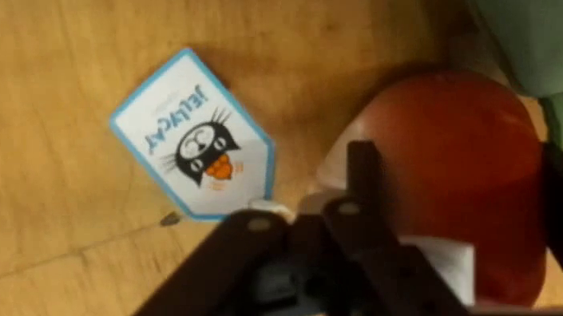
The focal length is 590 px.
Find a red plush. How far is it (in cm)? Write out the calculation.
Location: (473, 150)
Opposite edges: (354, 119), (543, 229)
Span in the image = sqrt((543 - 354)^2 + (229 - 119)^2) = 219 px
Actual span ≈ 5.9 cm
Distance from the camera = focal length * actual span / span in the image = 590 * 5.9 / 219 = 15.9 cm
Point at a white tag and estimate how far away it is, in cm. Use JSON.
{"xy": [197, 137], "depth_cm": 18.1}
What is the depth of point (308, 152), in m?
0.198
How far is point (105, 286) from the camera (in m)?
0.192
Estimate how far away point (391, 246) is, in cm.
10.4
